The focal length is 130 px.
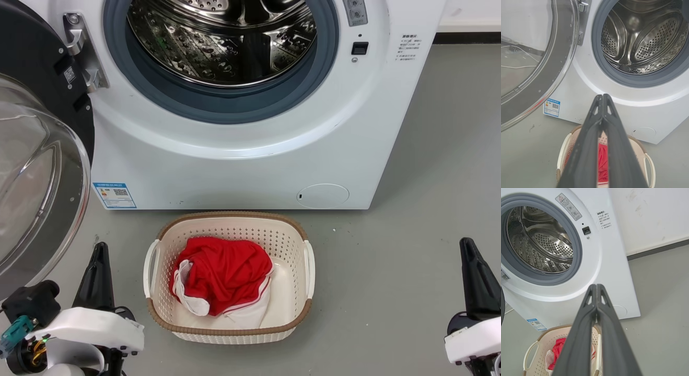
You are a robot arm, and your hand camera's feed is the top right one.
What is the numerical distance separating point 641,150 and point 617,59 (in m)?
0.56

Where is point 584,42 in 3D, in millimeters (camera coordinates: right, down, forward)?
(-34, -165, 409)

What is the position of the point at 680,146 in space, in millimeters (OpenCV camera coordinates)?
(513, 319, 732)

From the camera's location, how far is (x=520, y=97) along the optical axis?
0.961ft

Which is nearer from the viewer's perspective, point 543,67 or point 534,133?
point 543,67

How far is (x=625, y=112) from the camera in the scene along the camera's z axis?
1.795 feet

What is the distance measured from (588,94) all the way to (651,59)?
0.48 m

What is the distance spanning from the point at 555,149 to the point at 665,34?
804 mm

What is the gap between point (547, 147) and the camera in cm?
55.8

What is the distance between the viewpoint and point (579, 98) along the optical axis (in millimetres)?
537

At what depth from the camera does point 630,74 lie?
485 mm

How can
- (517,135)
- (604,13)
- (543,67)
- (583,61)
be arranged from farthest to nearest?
1. (517,135)
2. (583,61)
3. (604,13)
4. (543,67)

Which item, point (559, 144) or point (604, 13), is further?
point (559, 144)

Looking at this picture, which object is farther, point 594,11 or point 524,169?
point 524,169

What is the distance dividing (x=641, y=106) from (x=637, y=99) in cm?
3.3

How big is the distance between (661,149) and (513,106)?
73.3 centimetres

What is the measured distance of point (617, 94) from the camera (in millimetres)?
512

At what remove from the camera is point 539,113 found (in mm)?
672

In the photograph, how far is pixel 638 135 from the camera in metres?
0.64

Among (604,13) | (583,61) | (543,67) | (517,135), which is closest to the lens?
(543,67)

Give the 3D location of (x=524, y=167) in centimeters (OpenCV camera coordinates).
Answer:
(-25.8, 27.0, 48.8)

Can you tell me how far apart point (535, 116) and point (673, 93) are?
0.63 m

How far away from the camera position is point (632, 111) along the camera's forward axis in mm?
535
